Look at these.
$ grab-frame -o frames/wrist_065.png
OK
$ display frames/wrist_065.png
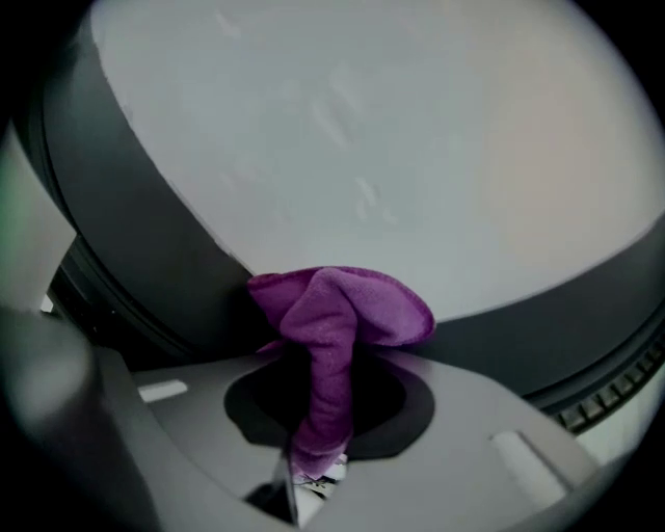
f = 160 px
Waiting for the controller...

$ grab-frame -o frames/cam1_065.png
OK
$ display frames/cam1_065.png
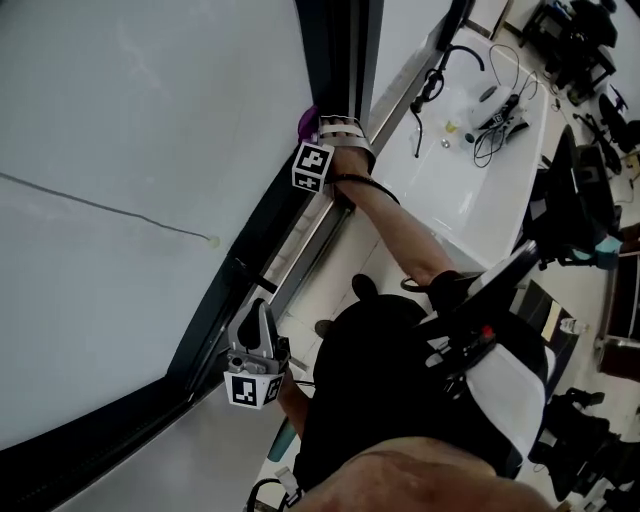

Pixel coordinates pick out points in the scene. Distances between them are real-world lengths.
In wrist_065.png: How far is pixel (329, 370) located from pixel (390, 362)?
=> Best guess: 3.3 cm.
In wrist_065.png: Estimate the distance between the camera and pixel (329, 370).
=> 7.7 cm.
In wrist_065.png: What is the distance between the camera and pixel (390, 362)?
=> 7.1 cm, roughly.
